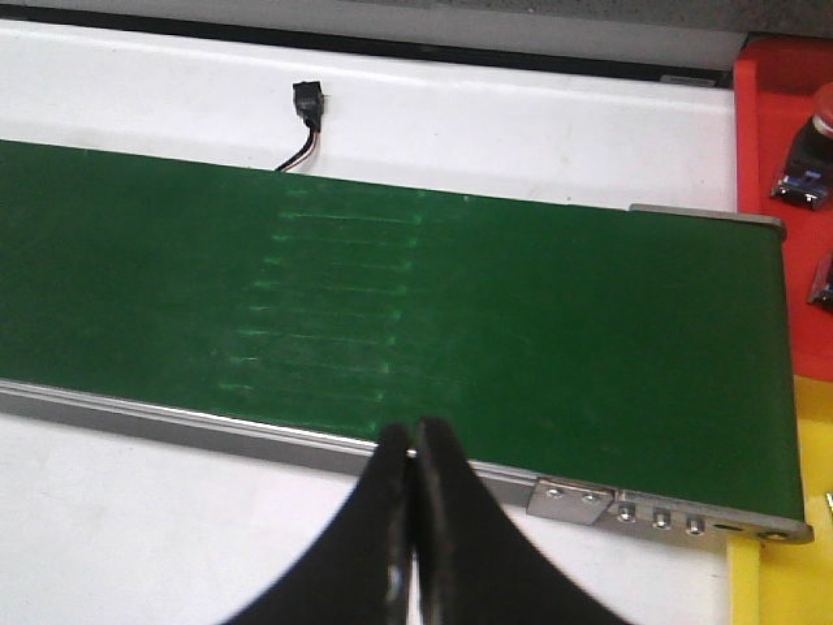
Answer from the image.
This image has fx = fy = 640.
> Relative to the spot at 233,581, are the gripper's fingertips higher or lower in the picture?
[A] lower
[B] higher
B
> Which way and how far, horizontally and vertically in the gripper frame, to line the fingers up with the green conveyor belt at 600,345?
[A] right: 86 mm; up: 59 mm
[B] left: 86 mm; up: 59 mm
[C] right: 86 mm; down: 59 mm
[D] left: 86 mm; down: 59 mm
C
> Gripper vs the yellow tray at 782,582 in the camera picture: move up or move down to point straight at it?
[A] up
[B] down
B
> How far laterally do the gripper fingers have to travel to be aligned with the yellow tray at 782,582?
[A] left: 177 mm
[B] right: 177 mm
B
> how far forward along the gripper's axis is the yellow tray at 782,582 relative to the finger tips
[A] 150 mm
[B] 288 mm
A
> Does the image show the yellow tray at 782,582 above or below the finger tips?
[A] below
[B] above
A
